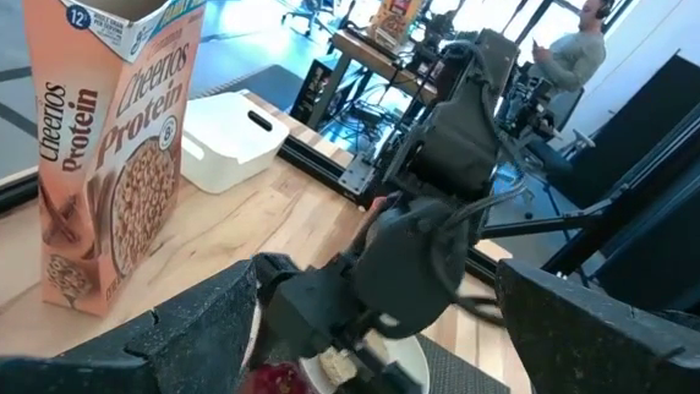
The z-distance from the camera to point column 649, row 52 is 408.5cm.
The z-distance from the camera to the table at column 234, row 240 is 56.5cm.
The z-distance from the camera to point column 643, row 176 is 64.1cm.
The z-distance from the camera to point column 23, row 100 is 174.6cm.
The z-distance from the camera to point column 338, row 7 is 450.6cm.
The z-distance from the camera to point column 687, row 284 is 266.8cm.
